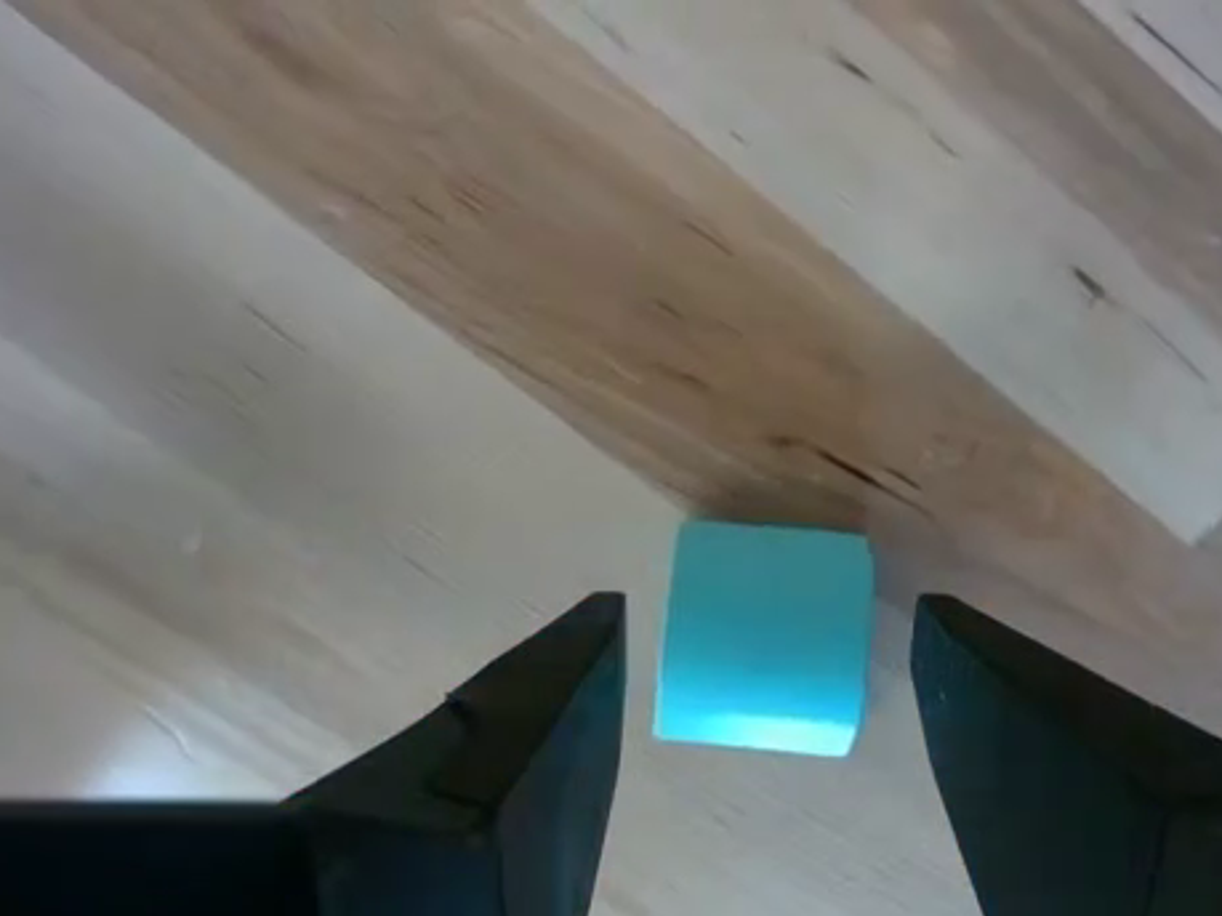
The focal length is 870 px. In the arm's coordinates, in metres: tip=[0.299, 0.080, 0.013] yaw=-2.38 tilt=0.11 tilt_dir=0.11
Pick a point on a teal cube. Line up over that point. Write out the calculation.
Teal cube: pixel (762, 640)
Going straight down, the gripper lands at: (785, 594)
Offset right in the picture ≈ -0.003 m
Offset up in the picture ≈ -0.006 m
Picture right, in the arm's axes = (cos(yaw), sin(yaw)) = (cos(-2.38), sin(-2.38)) = (-0.724, -0.690)
Picture up, in the arm's axes = (-sin(yaw), cos(yaw)) = (0.690, -0.724)
Move = offset right * picture right + offset up * picture up = -0.003 * (-0.724, -0.690) + (-0.006) * (0.690, -0.724) = (-0.002, 0.006) m
Target = tip + move = (0.299, 0.080) + (-0.002, 0.006) = (0.297, 0.086) m
Length of the move = sqrt((-0.002)^2 + 0.006^2) = 0.006 m
Lined up already (within 0.02 m)? 0.006 < 0.02, so yes
